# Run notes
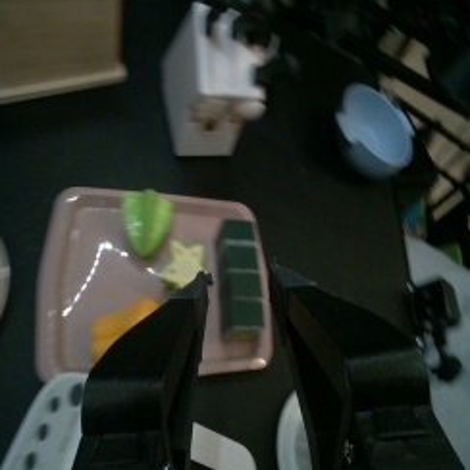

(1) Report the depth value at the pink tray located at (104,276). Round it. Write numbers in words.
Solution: Thirty-four centimetres.
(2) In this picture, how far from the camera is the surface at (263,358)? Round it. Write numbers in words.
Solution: Thirty-seven centimetres.
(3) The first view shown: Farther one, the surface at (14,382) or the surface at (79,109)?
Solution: The surface at (79,109).
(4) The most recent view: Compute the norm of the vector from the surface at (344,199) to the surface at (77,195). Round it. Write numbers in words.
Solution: Forty-three centimetres.
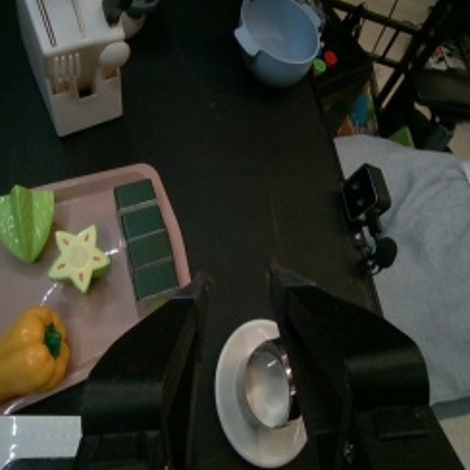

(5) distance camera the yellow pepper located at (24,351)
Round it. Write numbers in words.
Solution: Twenty-four centimetres.
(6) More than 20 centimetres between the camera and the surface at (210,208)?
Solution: Yep.
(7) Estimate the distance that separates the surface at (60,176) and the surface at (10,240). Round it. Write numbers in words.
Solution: Nine centimetres.
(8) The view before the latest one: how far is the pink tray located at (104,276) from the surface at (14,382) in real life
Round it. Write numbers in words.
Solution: Eleven centimetres.
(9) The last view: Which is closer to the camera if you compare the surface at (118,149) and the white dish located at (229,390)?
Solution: The white dish located at (229,390).
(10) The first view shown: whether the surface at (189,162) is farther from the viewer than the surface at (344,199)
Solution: Nope.
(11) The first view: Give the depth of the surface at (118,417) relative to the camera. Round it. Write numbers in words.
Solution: Seven centimetres.
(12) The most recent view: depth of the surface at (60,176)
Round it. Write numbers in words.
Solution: Thirty-seven centimetres.
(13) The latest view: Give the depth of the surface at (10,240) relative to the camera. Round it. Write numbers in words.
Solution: Thirty centimetres.
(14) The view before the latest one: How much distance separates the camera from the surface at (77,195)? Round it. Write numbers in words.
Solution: Thirty-six centimetres.
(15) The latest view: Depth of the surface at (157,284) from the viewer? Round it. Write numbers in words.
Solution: Thirty-two centimetres.
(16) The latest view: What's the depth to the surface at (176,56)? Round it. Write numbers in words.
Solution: Fifty centimetres.
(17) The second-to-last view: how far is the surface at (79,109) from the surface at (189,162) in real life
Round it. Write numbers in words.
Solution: Sixteen centimetres.
